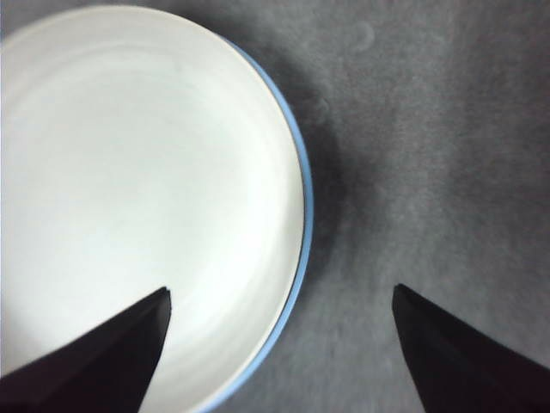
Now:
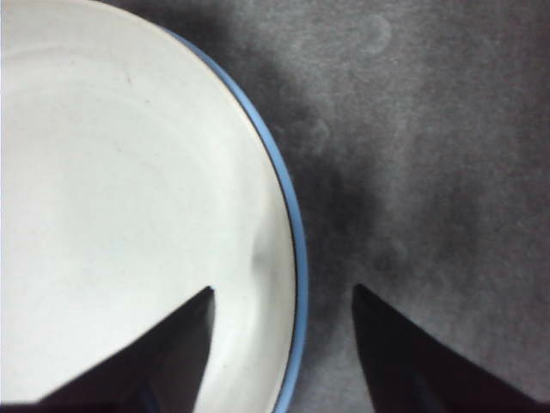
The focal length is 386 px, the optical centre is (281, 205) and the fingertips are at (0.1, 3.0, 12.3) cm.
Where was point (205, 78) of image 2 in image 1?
[244, 71]
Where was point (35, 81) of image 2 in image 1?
[106, 70]
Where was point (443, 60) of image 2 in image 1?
[412, 55]
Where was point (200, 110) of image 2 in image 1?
[237, 94]
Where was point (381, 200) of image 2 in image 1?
[367, 157]
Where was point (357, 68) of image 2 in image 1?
[349, 60]
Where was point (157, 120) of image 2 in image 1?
[201, 99]
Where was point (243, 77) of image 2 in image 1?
[264, 68]
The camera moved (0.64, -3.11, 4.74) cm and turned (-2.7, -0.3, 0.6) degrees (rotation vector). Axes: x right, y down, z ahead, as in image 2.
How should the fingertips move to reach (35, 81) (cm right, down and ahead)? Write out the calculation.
Match in image 1: (106, 70)
Lens distortion: small
With the camera's turn undone = (106, 70) rotated by (2.7, 0.3, -0.6) degrees = (104, 51)
Disparity in x = 104 - 35 = 69 px
Pixels from centre = 104 - 281 = -177 px
Depth = (focal length × move right - pixels from centre × move ahead) / disparity = (386 × 0.64 - (-177) × 4.74) / 69 = (247.04 - (-838.98)) / 69 = 1086.02 / 69 = 15.7 cm
Right of the camera = (x - centre x) × depth / focal length = (35 - 281) × 15.7 / 386 = -10.0 cm
Down from the camera = (y - centre y) × depth / focal length = (81 - 205) × 15.7 / 386 = -5.0 cm
From the fingertips = (right, down, depth) - fingertips = (-10.0, -5.0, 15.7) - (0.1, 3.0, 12.3) = (-10.1, -8.0, 3.4) cm
Between the fingers? no
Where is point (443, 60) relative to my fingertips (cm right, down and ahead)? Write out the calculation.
Match in image 1: (412, 55)
Lens distortion: small
With the camera's turn undone = (412, 55) rotated by (2.7, 0.3, -0.6) degrees = (415, 32)
Disparity in x = 415 - 443 = -28 px
Pixels from centre = 415 - 281 = 134 px
Depth = (focal length × move right - pixels from centre × move ahead) / disparity = (386 × 0.64 - 134 × 4.74) / (-28) = (247.04 - 635.16) / (-28) = -388.12 / (-28) = 13.9 cm
Right of the camera = (x - centre x) × depth / focal length = (443 - 281) × 13.9 / 386 = 5.8 cm
Down from the camera = (y - centre y) × depth / focal length = (60 - 205) × 13.9 / 386 = -5.2 cm
From the fingertips = (right, down, depth) - fingertips = (5.8, -5.2, 13.9) - (0.1, 3.0, 12.3) = (5.7, -8.2, 1.6) cm
Between the fingers? no
